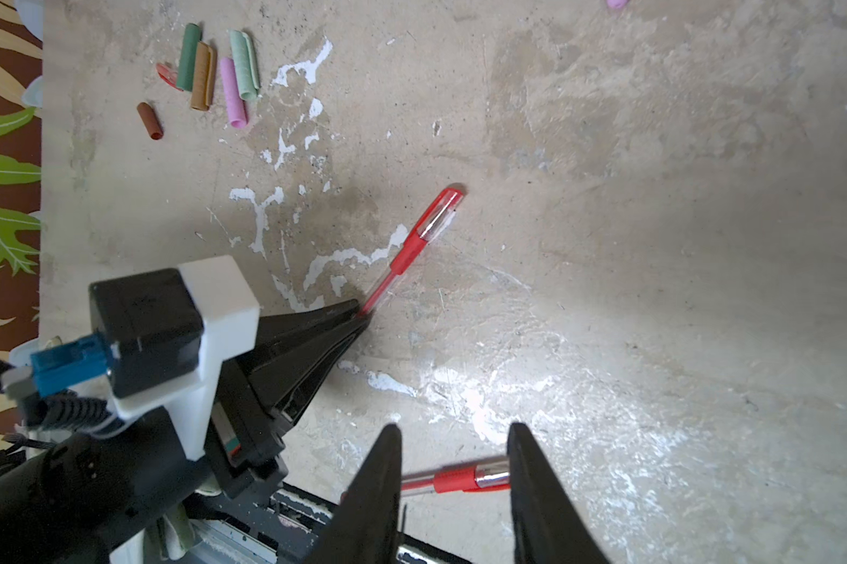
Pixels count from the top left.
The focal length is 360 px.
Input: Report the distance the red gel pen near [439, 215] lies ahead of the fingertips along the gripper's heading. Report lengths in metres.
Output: 0.148
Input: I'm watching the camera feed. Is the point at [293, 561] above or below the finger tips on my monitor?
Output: below
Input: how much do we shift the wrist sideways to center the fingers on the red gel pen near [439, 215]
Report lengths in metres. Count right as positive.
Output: -0.008
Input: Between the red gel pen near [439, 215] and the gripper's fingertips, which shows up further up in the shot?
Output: the red gel pen near [439, 215]
